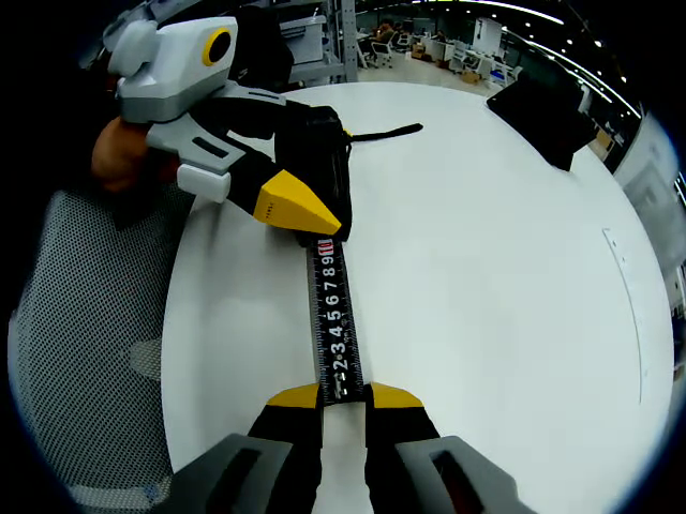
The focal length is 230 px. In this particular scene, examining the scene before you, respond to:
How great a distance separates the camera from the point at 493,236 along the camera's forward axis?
167mm

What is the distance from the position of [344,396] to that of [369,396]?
0.02 m

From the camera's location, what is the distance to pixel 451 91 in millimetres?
341

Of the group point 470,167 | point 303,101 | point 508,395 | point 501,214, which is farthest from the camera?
point 303,101

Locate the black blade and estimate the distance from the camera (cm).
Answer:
(330, 311), 12.4 cm

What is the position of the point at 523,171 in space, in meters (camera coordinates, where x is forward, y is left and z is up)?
(0.205, -0.230, 0.129)

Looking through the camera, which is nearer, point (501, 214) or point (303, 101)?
point (501, 214)

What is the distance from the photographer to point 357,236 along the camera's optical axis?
176mm

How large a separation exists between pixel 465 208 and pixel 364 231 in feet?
0.32

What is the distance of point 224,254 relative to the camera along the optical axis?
17.8 centimetres

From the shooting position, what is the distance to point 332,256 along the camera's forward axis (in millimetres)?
144

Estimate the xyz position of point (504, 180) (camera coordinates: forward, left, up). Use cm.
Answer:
(19.7, -18.1, 10.3)

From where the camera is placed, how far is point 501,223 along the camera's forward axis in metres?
0.17

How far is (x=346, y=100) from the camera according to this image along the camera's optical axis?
1.034 feet

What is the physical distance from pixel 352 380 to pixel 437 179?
194mm

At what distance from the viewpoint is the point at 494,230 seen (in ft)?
0.56

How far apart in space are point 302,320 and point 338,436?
3.18 inches

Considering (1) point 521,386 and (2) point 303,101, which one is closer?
(1) point 521,386
